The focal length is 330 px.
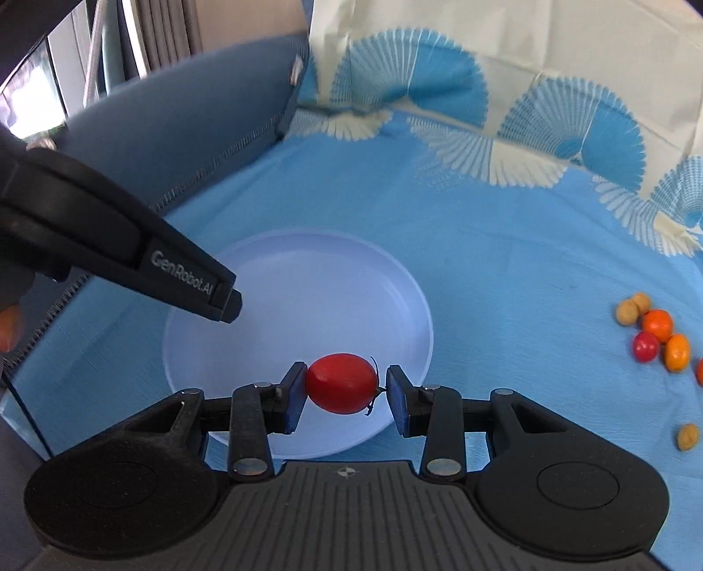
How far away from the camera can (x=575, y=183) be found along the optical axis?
0.374 meters

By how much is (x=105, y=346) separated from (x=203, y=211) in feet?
0.584

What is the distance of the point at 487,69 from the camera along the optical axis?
37.3 cm

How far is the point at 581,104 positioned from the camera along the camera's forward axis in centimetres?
34.2

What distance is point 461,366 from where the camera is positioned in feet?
0.751

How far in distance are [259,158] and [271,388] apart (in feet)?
1.319

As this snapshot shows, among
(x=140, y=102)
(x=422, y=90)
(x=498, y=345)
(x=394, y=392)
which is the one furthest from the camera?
(x=422, y=90)

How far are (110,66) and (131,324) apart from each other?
2.318 ft

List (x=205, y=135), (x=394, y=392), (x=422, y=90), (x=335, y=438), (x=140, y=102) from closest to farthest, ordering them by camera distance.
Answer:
(x=394, y=392), (x=335, y=438), (x=140, y=102), (x=205, y=135), (x=422, y=90)

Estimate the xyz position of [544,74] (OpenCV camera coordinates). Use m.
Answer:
(0.291, -0.328, 0.340)

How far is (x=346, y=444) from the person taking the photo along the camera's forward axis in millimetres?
173

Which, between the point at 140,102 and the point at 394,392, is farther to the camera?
the point at 140,102

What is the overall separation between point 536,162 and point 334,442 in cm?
46.1

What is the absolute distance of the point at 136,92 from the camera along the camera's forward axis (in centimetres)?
27.4

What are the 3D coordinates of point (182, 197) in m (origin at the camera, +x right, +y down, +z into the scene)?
(-0.193, -0.114, 0.339)

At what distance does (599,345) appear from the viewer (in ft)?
0.758

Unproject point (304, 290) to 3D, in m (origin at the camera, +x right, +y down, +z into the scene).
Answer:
(-0.035, -0.004, 0.266)

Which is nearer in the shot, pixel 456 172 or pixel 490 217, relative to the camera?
pixel 490 217

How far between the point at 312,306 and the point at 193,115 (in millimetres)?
281

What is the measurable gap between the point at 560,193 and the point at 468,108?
0.192 meters

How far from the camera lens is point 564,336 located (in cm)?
23.9

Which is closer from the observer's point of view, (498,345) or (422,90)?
(498,345)

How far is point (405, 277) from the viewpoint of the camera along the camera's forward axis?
0.828 feet
